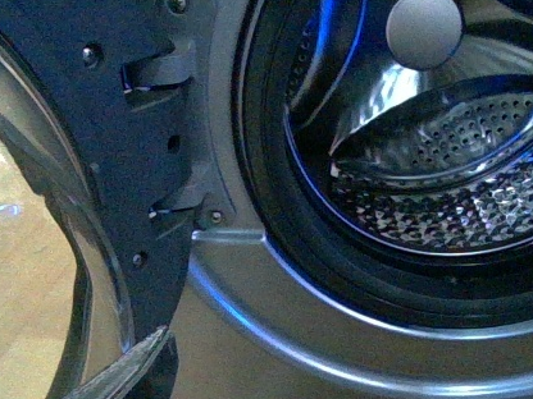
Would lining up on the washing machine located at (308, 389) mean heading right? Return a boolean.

false

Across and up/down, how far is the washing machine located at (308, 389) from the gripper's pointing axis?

left 31 millimeters; down 283 millimeters

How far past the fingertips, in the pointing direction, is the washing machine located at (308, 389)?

276 millimeters

